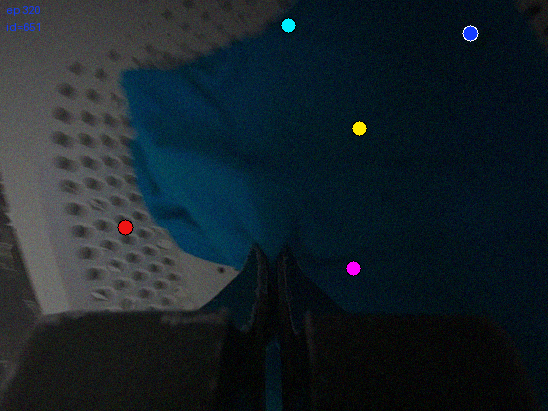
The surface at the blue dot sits 15 cm from the camera.
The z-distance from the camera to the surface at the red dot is 18 cm.
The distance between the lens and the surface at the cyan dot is 17 cm.
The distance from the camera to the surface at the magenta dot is 18 cm.
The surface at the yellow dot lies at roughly 17 cm from the camera.
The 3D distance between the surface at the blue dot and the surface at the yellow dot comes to 6 cm.
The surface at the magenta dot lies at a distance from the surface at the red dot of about 13 cm.
